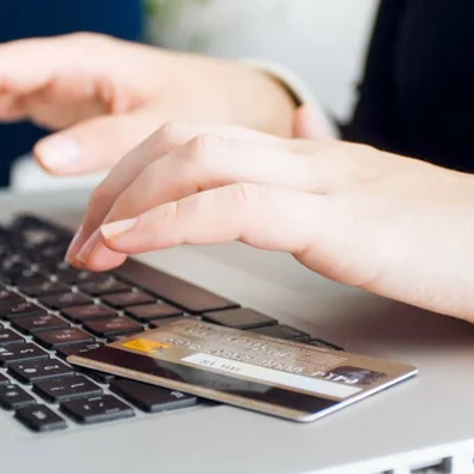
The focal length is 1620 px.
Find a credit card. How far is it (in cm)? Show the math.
Pixel: (245, 370)
Edges: (71, 356), (411, 376)
Size in the image = sqrt((411 - 71)^2 + (376 - 356)^2) = 341 px
Actual size ≈ 9.4 cm
Depth = focal length * actual size / size in the image = 1620 * 9.4 / 341 = 44.7 cm
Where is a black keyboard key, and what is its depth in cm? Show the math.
Pixel: (172, 289)
Edges: (118, 267), (234, 307)
Size in the image = sqrt((234 - 118)^2 + (307 - 267)^2) = 123 px
Actual size ≈ 4.1 cm
Depth = focal length * actual size / size in the image = 1620 * 4.1 / 123 = 54.0 cm
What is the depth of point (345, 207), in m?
0.482
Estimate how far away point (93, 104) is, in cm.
70.9
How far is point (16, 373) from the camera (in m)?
0.451
